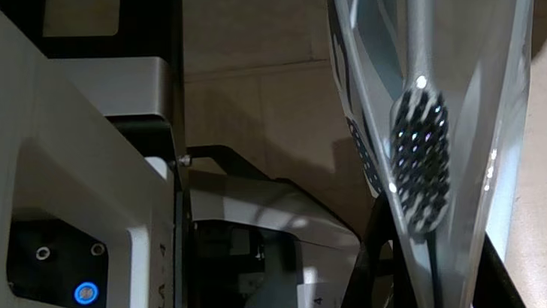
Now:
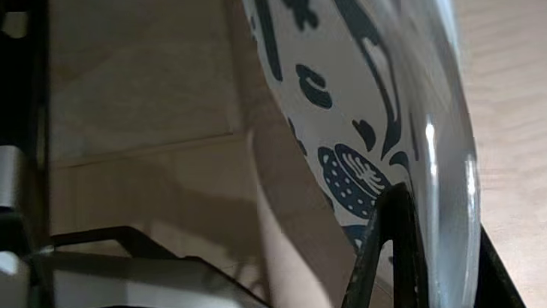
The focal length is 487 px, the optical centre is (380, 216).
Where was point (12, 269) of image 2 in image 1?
[164, 174]
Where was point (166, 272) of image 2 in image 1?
[259, 192]
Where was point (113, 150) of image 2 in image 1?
[202, 71]
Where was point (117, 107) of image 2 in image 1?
[205, 27]
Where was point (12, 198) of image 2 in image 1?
[161, 107]
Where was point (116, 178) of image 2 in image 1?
[205, 99]
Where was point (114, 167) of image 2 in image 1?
[203, 88]
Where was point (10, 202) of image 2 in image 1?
[160, 111]
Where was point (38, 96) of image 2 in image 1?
[177, 9]
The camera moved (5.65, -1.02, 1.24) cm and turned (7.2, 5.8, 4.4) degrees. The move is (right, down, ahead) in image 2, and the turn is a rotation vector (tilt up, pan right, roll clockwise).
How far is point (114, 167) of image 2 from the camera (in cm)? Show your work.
Same point in image 1: (203, 88)
Lens distortion: small
With the camera's turn undone = (203, 88) rotated by (-7.2, -5.8, -4.4) degrees = (143, 164)
Shift in x = 143 − 114 = 29 px
Pixels from centre = 143 − 380 = -237 px
Depth = (focal length × move right − pixels from centre × move ahead) / shift = (487 × 5.65 − (-237) × 1.24) / 29 = (2751.55 − (-293.88)) / 29 = 3045.43 / 29 = 105.0 cm
